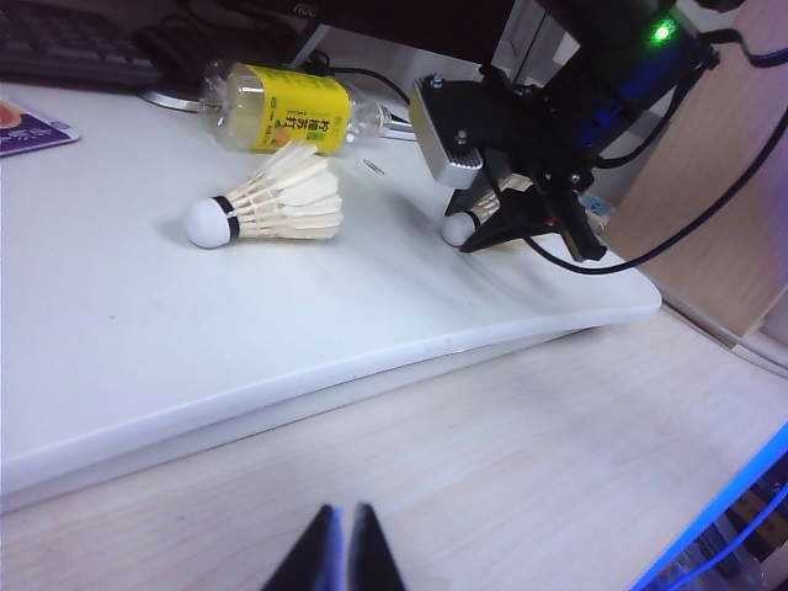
Question: Which direction should the gripper move sideways to give the shuttlecock at <291, 200> a wide berth?
Answer: Right

Question: Determine whether the yellow label at <308, 107> lies to the left or right of the gripper fingers in image coordinates.
Answer: Left

Question: Relative to the photo, should the yellow label at <308, 107> be pushed down or up so it arrives at the shuttlecock at <291, 200>?
Answer: Down

